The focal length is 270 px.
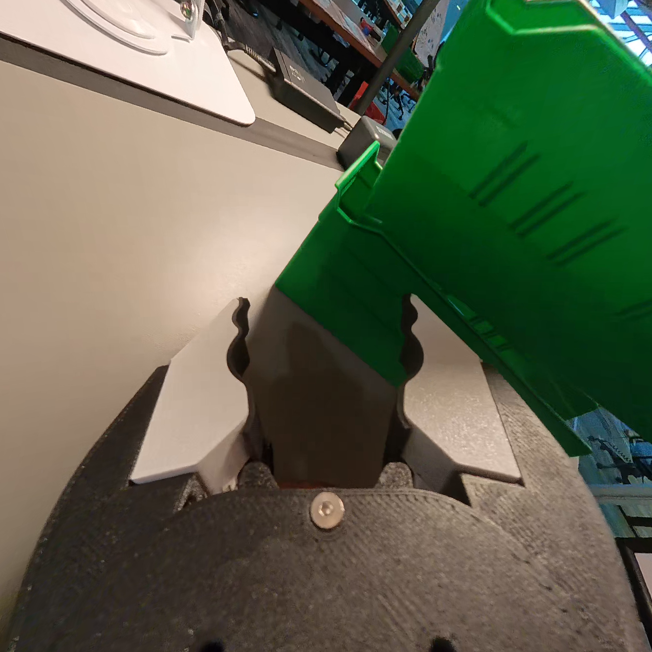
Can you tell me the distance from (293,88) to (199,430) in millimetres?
437

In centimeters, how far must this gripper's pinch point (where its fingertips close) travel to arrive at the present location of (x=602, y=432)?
559.1

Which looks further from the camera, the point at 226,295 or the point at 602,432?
the point at 602,432

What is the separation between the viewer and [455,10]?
4.047m

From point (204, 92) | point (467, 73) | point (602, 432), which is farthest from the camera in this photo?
point (602, 432)

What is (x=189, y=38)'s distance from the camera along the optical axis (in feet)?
0.932

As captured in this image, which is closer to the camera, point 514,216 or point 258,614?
point 258,614

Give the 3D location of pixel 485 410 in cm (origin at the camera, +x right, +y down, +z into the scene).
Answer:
(4.3, 2.3, 7.4)

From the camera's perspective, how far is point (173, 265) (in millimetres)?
179

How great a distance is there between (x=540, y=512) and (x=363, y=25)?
2.491m

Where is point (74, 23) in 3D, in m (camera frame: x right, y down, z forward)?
(-0.190, -0.228, 0.207)

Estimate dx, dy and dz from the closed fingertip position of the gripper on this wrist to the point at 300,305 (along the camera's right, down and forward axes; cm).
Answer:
(-2.2, -0.1, 7.6)

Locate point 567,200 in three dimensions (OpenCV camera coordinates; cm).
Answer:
(9.2, -4.8, 10.4)

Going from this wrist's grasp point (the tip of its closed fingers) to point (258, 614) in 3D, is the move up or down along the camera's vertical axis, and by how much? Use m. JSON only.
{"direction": "down", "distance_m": 0.058}

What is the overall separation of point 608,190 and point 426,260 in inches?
2.98

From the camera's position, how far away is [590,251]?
11.4 centimetres

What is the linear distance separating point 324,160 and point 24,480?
407mm

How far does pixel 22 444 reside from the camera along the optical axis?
0.109 m

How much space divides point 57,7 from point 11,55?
2.94 inches

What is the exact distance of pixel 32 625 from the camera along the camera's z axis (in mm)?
41

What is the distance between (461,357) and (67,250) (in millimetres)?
197

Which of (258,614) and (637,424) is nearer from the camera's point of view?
(258,614)

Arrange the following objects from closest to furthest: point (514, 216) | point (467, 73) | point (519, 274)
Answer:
point (467, 73)
point (514, 216)
point (519, 274)

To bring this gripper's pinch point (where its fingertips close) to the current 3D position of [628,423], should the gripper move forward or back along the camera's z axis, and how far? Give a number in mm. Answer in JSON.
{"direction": "forward", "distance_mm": 30}

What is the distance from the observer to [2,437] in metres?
0.106

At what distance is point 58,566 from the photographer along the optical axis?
1.85 inches

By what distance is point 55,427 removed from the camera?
0.380 feet
